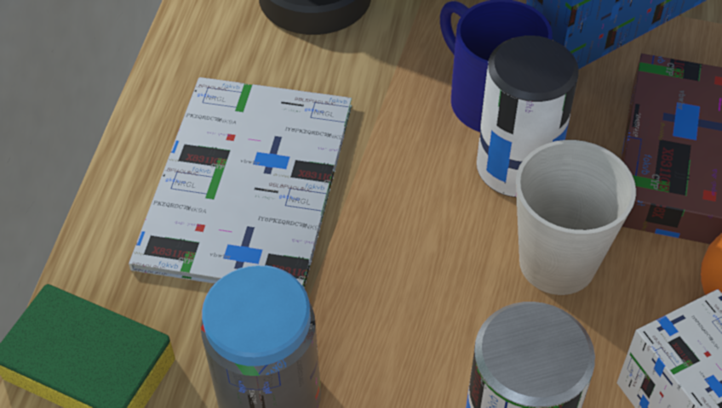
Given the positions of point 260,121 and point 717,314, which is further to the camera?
point 260,121

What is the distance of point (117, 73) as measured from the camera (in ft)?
4.615

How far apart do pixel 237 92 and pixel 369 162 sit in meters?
0.134

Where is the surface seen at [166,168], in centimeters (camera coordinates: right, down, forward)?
(-15.7, -2.9, 91.5)

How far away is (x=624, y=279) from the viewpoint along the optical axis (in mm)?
857

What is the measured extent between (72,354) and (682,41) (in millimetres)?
591

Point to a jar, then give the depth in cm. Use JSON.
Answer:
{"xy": [261, 340], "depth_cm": 68.9}

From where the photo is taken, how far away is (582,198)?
847 millimetres

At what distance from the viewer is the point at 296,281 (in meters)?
0.715

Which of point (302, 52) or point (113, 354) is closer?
point (113, 354)

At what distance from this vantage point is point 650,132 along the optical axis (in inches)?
35.35

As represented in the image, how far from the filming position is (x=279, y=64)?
998mm

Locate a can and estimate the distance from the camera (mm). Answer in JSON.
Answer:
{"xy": [524, 105], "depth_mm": 815}

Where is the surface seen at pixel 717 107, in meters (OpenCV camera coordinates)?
(0.287, -0.078, 0.913)

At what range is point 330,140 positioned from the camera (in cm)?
93.1

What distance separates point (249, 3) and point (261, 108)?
0.458ft

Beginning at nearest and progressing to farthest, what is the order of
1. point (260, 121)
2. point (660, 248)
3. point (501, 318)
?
point (501, 318) → point (660, 248) → point (260, 121)

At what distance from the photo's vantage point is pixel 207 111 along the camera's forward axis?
0.951 meters

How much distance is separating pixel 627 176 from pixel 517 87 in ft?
0.329
